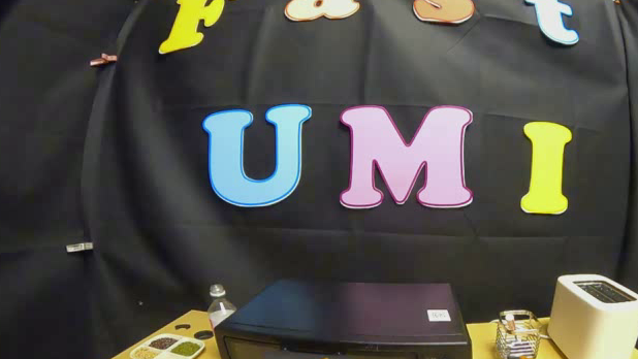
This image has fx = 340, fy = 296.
Between the spot at pixel (562,333) and the spot at pixel (452,9), the one closer to the camera is the spot at pixel (562,333).
Depth-wise, the spot at pixel (577,238) exceeds the spot at pixel (292,288) by 0.22 metres.
The camera depth at the spot at pixel (569,113) is 0.80 metres.
Measured from the camera, the spot at pixel (623,75) is 0.76 metres away.
Seen from the camera, the spot at pixel (419,87) lies at a depth of 0.89 metres.
The vector from the spot at pixel (623,75) to the spot at pixel (577,238) has a length of 0.70 metres.
The spot at pixel (452,9) and the spot at pixel (419,87) are 0.34 metres apart.
